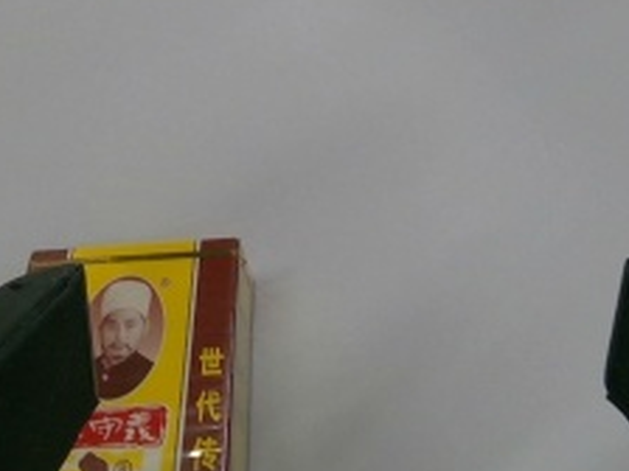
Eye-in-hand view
[request] How far apart are the surface at <147, 200> and the surface at <343, 259> in real space, point to point?
[reply] About 70 millimetres.
[request] For this image, is the camera closer to the surface at <315, 259> or not, when compared with the surface at <579, 388>? Yes or no?
[reply] No.
[request] Which one is farther, camera-wise: the surface at <296, 413> or the surface at <147, 200>?
[reply] The surface at <147, 200>.
[request] the depth at the surface at <464, 91>?
[reply] About 216 millimetres.
[request] From where this photo was taken, how far away is the surface at <343, 259>?
[reply] About 183 millimetres.
[request] So how far away from us is the surface at <212, 105> in this picture?
[reply] About 224 millimetres.
